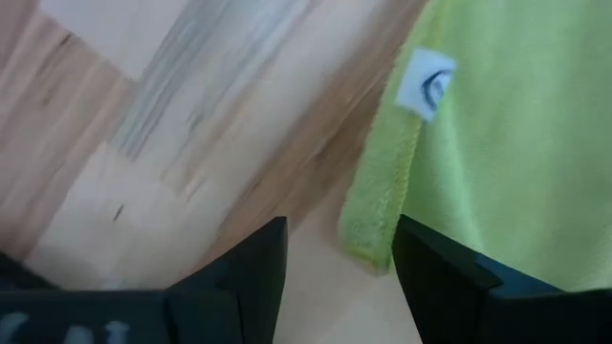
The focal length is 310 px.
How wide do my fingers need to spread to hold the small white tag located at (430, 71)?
0.6 inches
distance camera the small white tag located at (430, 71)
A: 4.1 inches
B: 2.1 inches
A
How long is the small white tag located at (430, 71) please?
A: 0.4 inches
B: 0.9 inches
B
